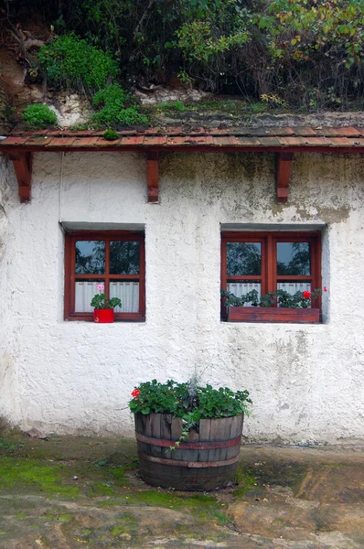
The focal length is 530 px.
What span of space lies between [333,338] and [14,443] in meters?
3.72

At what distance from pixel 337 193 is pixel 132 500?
4026 millimetres

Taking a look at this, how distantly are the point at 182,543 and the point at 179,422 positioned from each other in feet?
3.47

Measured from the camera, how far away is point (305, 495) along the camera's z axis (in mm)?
4672

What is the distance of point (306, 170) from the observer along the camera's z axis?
623cm

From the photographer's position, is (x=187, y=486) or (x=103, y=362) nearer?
(x=187, y=486)

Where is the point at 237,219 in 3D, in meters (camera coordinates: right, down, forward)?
(0.64, -0.64, 6.16)

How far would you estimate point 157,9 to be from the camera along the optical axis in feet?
22.9

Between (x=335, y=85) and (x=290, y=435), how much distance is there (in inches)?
177

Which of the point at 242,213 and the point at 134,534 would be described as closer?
the point at 134,534

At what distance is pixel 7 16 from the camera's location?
6711 mm

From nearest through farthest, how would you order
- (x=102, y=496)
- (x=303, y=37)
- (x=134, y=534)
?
(x=134, y=534) → (x=102, y=496) → (x=303, y=37)

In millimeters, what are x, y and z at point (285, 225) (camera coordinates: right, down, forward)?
(1223, -576, 6230)

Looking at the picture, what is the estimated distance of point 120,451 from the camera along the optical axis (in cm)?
563

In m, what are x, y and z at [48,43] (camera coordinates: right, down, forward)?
(-1.71, -2.96, 6.78)

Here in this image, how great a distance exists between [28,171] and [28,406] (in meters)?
2.69

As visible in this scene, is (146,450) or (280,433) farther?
(280,433)

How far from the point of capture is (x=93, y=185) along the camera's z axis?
20.3 ft

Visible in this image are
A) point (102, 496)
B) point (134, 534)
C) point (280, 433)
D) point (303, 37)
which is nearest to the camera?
point (134, 534)

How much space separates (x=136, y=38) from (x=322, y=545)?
6095 mm

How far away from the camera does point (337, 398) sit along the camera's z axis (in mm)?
5961

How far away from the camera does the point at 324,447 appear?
5.89m

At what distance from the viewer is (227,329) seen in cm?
604
